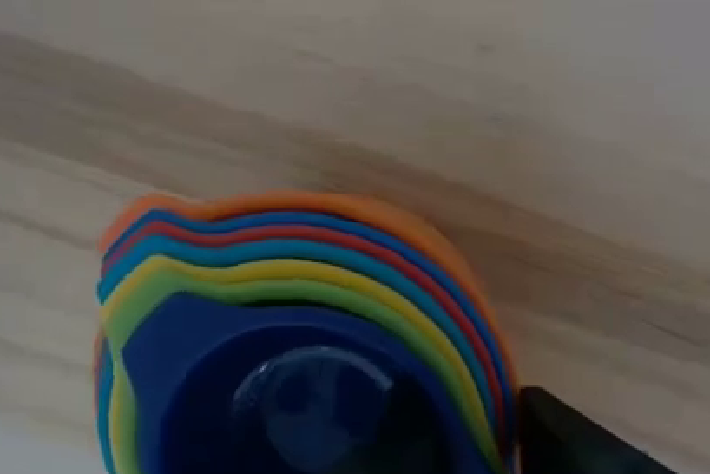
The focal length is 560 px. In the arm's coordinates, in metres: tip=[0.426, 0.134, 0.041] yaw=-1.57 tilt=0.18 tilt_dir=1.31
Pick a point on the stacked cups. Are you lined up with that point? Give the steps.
Stacked cups: pixel (295, 372)
Where the gripper would land: (488, 415)
Error right in the picture ~ -0.036 m
Error up in the picture ~ 0.009 m
Picture right, in the arm's axes = (cos(yaw), sin(yaw)) = (cos(-1.57), sin(-1.57)) = (0.001, -1.000)
Picture up, in the arm's axes = (-sin(yaw), cos(yaw)) = (1.000, 0.001)
Move = error right * picture right + error up * picture up = -0.036 * (0.001, -1.000) + 0.009 * (1.000, 0.001) = (0.009, 0.036) m
Goal = tip + move = (0.426, 0.134) + (0.009, 0.036) = (0.435, 0.170) m
Length of the move = sqrt(0.009**2 + 0.036**2) = 0.037 m
Lined up (within 0.02 m)? 0.037 >= 0.02, so no
